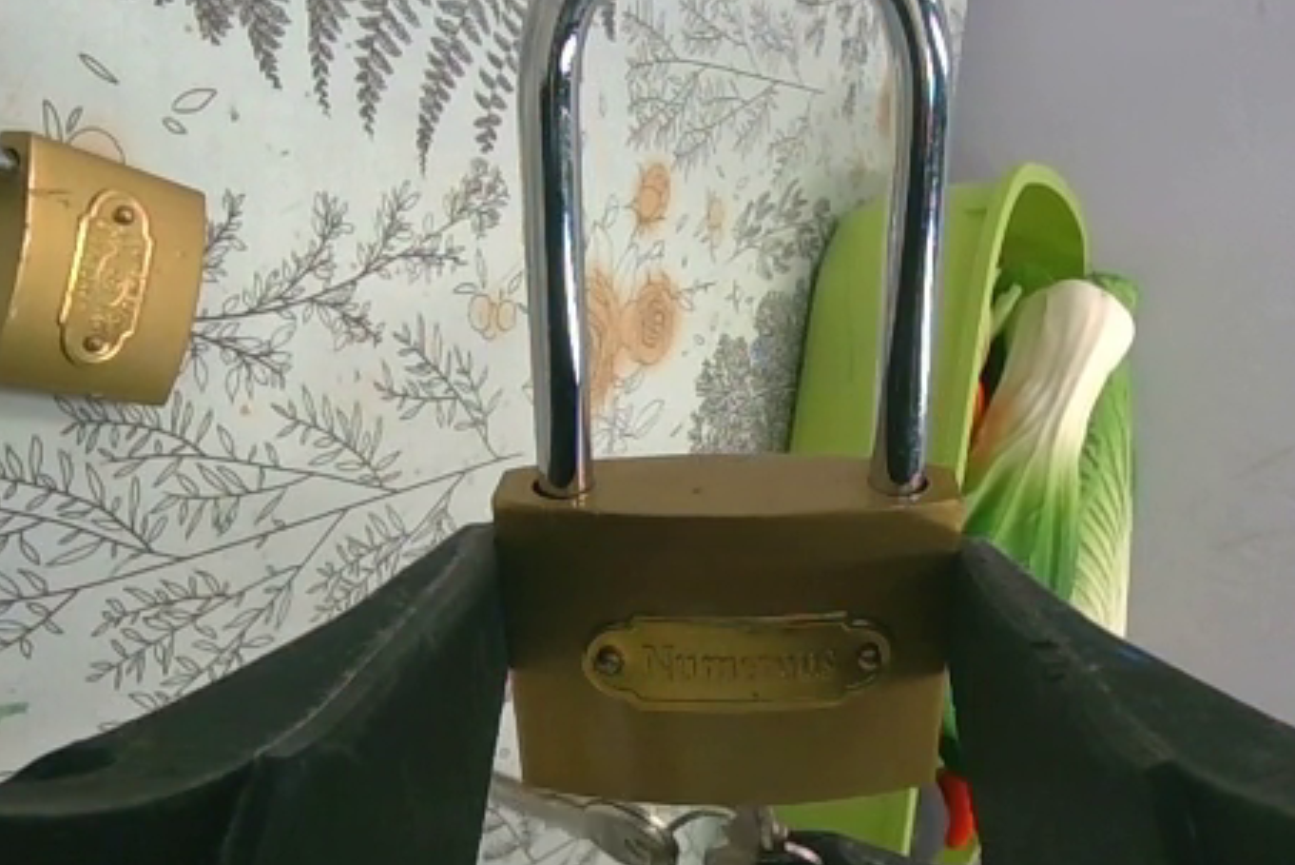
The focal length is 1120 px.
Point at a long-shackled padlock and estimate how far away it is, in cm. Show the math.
Location: (725, 618)
Opposite edges: (531, 326), (934, 326)
Size in the image = 934 - 531 = 403 px
True size ≈ 4.6 cm
Distance = focal length * true size / size in the image = 1120 * 4.6 / 403 = 12.8 cm
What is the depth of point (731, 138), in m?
0.38
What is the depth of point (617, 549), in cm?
13.2
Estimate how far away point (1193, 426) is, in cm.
64.0
